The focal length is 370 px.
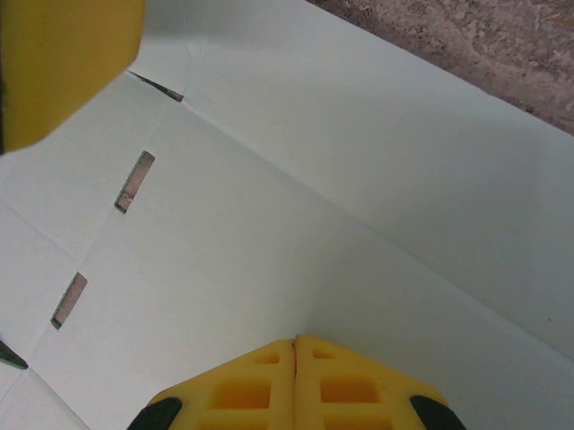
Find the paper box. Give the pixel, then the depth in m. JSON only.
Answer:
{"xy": [318, 207], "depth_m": 0.098}

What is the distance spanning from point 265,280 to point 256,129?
0.137 ft

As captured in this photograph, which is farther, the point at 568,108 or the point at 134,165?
the point at 134,165

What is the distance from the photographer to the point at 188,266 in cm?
10.9

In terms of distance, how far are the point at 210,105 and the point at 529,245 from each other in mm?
90

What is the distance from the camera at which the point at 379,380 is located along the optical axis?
0.224ft

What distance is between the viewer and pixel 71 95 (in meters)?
0.06

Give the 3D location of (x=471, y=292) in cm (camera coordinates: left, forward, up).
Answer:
(-4.3, 8.7, -1.8)

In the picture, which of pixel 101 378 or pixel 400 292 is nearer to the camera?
pixel 400 292

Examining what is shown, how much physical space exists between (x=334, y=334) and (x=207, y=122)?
0.225ft

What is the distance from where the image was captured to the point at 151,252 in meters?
0.11

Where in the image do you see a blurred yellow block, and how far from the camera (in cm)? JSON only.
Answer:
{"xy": [62, 65], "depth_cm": 5.6}

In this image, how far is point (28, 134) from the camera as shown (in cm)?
5.5

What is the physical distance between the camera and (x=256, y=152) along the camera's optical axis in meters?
0.10

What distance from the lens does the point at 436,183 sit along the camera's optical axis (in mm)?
90

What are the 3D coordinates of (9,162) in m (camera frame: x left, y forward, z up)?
(0.097, 0.130, 0.018)

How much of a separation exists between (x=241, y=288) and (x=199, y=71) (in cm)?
6.4

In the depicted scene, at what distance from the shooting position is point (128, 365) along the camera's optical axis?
0.373 ft
